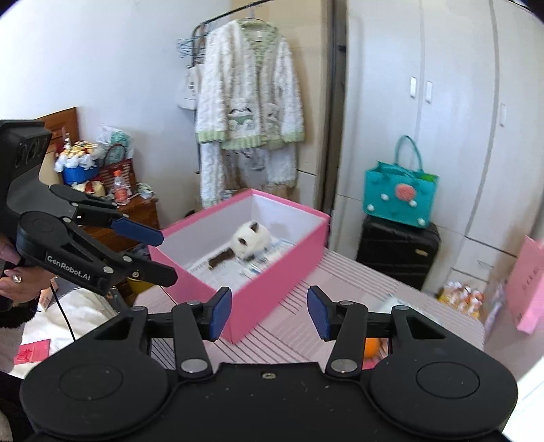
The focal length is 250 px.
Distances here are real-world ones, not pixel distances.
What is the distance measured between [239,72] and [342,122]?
1.823 ft

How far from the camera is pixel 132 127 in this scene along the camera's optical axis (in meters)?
1.260

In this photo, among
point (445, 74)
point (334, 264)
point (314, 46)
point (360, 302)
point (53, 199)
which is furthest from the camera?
point (314, 46)

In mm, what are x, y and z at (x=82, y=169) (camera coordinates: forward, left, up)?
(958, 907, 326)

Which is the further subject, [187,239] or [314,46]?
[314,46]

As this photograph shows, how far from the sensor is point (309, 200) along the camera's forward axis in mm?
1523

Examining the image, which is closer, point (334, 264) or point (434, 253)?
point (334, 264)

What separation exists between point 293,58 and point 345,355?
1496 mm

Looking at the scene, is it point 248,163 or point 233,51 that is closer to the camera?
point 233,51

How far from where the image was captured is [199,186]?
5.723 feet

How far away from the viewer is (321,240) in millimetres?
498

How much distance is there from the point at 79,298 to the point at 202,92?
3.093 feet

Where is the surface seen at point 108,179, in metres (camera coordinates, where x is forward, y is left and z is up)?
(1.144, 0.862, 0.307)

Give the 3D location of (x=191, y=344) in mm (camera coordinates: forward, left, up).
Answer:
(68, 23, -32)

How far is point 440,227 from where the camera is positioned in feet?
3.315

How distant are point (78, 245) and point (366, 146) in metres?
1.184

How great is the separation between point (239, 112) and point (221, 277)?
32.75 inches

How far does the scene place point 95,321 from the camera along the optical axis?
2.047ft

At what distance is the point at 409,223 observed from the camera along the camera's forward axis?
3.079 feet

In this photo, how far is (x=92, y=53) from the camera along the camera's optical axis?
0.836 m

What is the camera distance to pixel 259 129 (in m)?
1.112

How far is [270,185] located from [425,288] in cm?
106.6

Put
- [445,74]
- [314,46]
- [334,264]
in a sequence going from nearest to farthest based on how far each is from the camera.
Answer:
[334,264] < [445,74] < [314,46]
